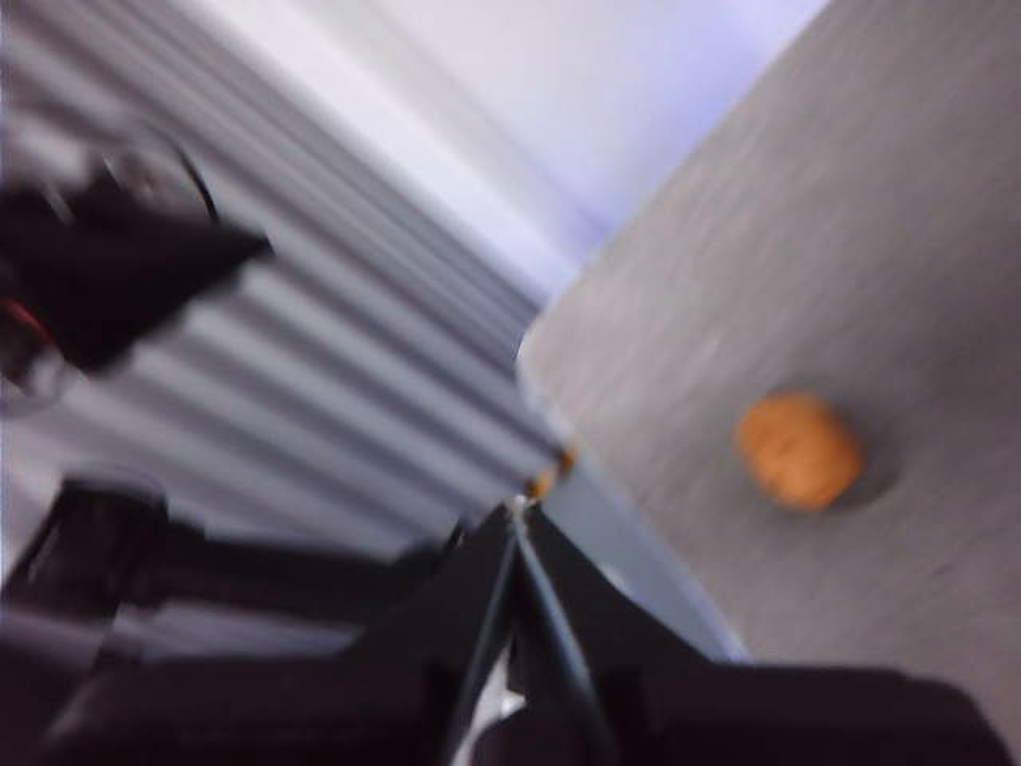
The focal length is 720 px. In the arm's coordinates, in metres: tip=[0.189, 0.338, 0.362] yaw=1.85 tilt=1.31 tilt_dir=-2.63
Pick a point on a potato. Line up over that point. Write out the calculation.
Potato: at (798, 450)
Going straight down, the gripper lands: below the image
Error right in the image ≈ -0.006 m
Error up in the image ≈ 0.230 m
Image right, in the arm's axes = (cos(yaw), sin(yaw)) = (cos(1.85), sin(1.85)) = (-0.276, 0.961)
Image up, in the arm's axes = (-sin(yaw), cos(yaw)) = (-0.961, -0.276)
Move = error right × image right + error up × image up = -0.006 × (-0.276, 0.961) + 0.230 × (-0.961, -0.276) = (-0.219, -0.069) m
Target = tip + move = (0.189, 0.338) + (-0.219, -0.069) = (-0.030, 0.269) m
Length of the move = √((-0.219)² + (-0.069)²) = 0.230 m
Lined up already (within 0.02 m)? 0.230 ≥ 0.02, so no
